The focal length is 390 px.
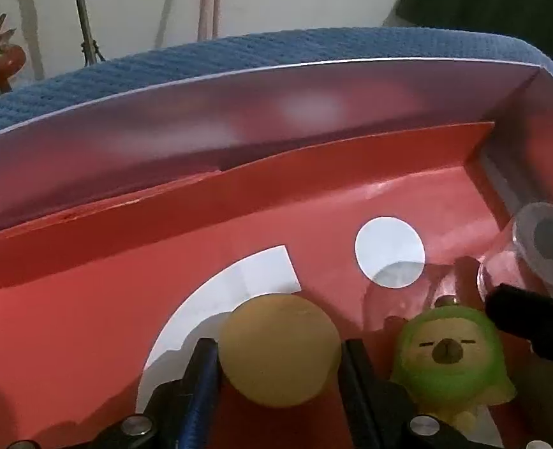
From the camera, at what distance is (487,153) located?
205 mm

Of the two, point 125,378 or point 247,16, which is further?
point 247,16

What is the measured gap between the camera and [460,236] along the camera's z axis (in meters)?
0.17

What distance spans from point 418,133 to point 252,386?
0.404 feet

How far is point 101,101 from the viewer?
0.313 feet

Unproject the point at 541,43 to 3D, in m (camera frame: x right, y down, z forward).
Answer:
(0.753, -0.535, 0.853)

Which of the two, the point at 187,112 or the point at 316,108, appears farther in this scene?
the point at 316,108

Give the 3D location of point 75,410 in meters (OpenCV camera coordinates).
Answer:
(-0.070, 0.063, 0.112)

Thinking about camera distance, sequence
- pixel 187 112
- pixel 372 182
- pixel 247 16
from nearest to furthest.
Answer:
pixel 187 112
pixel 372 182
pixel 247 16

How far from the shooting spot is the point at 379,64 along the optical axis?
0.12 metres

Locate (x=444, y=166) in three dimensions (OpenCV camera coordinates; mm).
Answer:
(84, -30, 185)

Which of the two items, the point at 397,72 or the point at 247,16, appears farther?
the point at 247,16

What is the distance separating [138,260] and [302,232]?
6.5 cm

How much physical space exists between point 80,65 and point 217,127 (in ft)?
3.92

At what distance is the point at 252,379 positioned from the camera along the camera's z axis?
0.342 ft

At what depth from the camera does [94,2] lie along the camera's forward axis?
0.89 metres

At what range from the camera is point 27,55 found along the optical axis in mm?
921

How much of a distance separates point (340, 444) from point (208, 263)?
0.08 meters

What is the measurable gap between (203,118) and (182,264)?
0.185 feet

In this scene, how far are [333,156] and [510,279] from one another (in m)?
0.08

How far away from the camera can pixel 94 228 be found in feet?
0.41

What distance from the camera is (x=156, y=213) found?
0.440 feet

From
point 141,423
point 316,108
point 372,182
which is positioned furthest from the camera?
point 372,182
